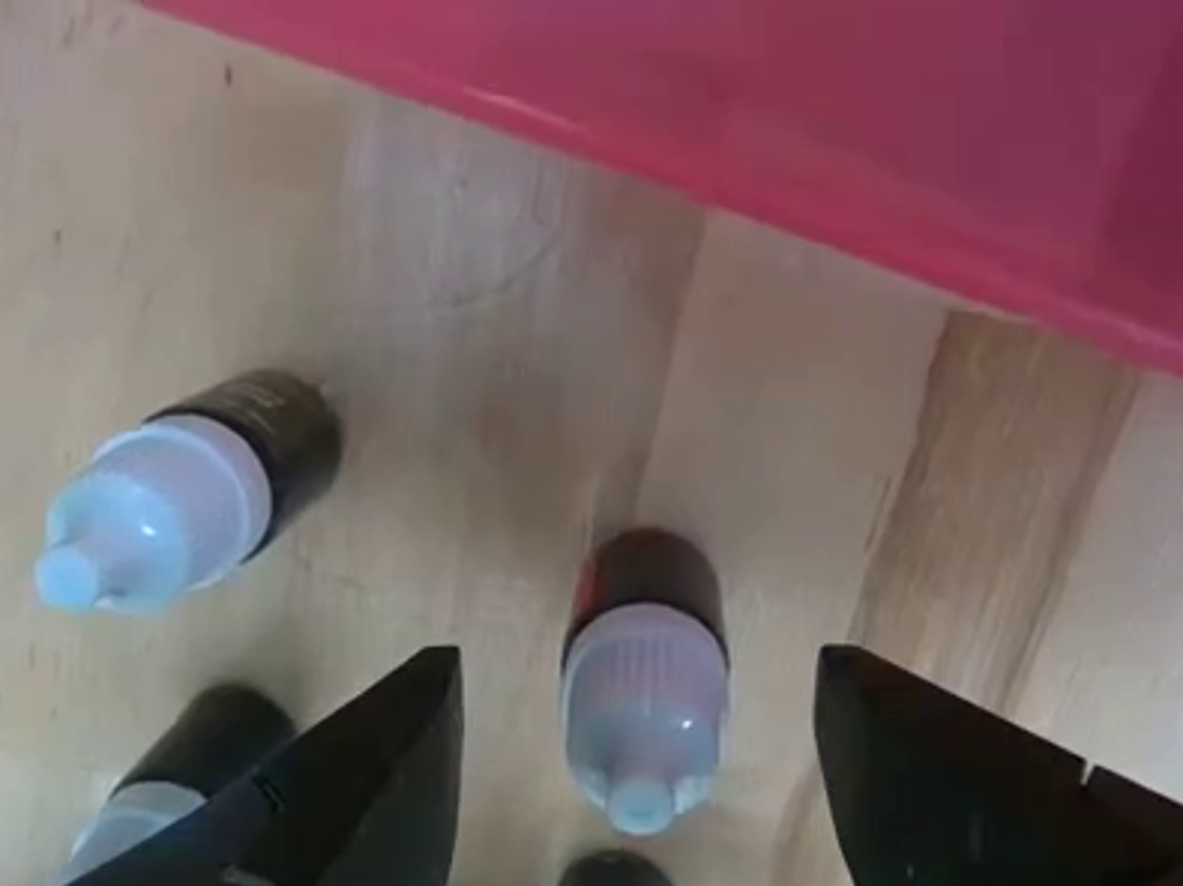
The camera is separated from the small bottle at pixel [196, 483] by nine centimetres.
